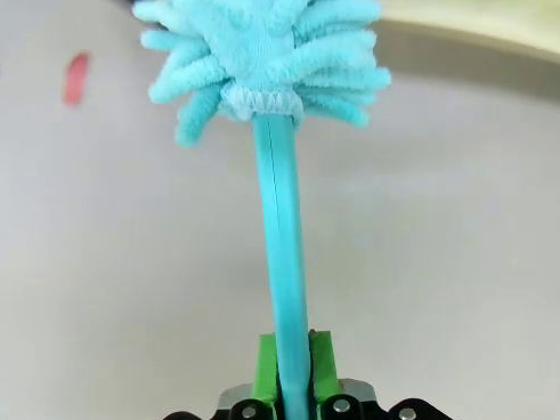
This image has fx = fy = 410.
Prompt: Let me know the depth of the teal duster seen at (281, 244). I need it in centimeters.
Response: Roughly 11.7 cm.

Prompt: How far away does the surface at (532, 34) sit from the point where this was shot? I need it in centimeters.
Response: Estimated at 14.9 cm.

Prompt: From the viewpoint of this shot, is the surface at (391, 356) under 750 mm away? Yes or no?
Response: yes

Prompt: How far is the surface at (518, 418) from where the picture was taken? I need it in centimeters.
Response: Somewhere near 33.3 cm.

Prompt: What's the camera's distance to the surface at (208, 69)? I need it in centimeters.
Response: It's 11.5 cm away.

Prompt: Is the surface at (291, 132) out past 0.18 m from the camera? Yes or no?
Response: no

